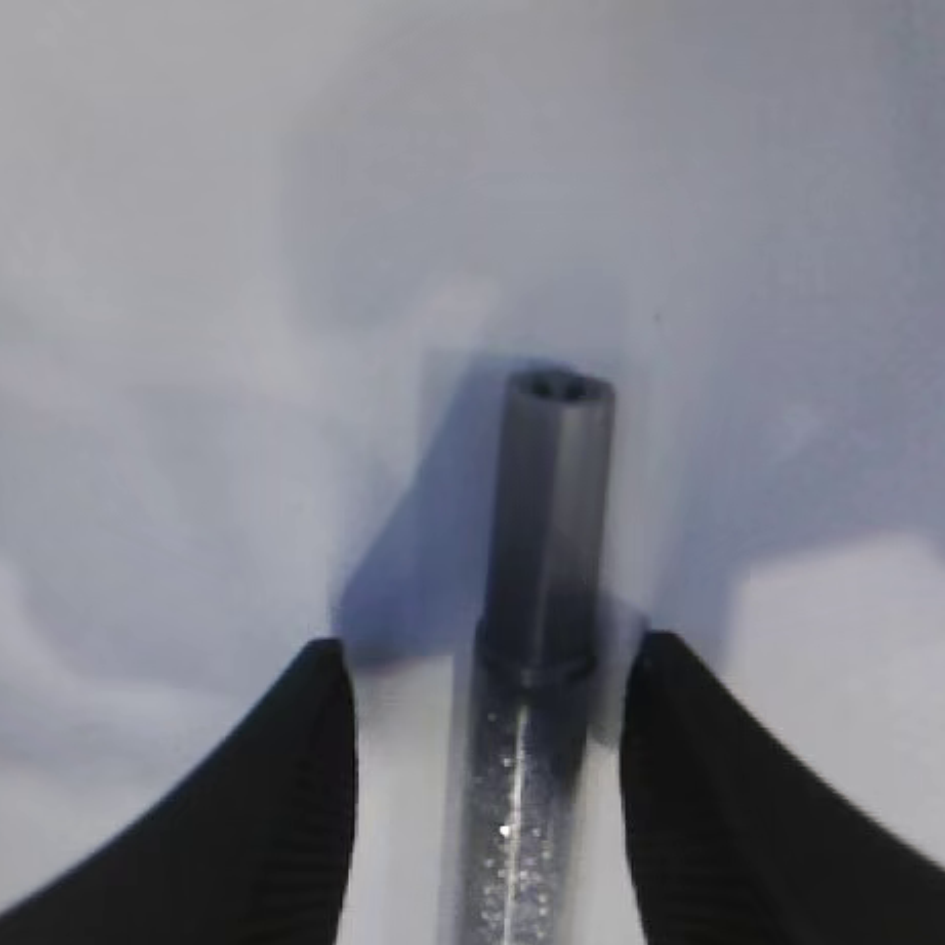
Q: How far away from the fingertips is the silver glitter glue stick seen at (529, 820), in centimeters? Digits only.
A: 1.9
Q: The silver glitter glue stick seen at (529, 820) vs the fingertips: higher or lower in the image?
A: lower
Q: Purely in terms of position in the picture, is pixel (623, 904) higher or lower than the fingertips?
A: lower
